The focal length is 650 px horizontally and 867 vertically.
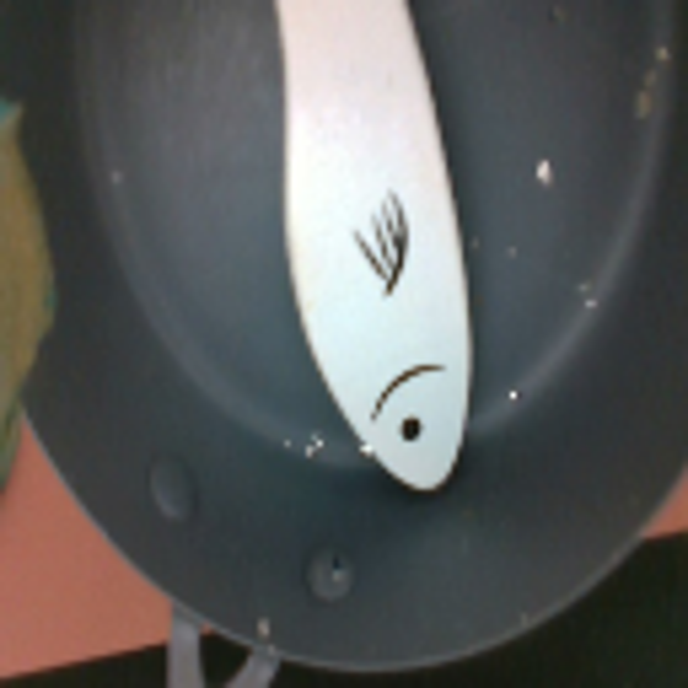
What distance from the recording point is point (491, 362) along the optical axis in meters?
0.146

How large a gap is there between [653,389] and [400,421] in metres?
0.049

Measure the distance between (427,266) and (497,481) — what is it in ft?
0.126

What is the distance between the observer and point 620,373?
0.423 feet

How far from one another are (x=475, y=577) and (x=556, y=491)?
0.067 ft

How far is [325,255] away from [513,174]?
0.042 metres

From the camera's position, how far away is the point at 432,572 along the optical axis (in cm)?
13.5

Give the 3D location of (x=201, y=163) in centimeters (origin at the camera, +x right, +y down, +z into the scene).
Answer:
(-3.0, -3.0, 13.9)

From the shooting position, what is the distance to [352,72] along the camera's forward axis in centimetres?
12.0

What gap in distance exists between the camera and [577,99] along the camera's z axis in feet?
0.437

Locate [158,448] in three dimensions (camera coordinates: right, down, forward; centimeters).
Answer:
(-3.9, 1.6, 13.9)

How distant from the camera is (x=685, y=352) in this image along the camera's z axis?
4.62 inches

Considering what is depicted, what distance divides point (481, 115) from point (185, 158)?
6.2 centimetres

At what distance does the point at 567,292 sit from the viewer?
0.463 ft

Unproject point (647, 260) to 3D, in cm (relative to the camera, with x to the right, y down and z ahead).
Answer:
(6.0, -1.3, 12.9)

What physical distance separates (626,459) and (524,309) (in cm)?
3.3

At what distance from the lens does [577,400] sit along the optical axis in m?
0.135

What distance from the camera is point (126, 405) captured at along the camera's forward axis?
0.451 ft
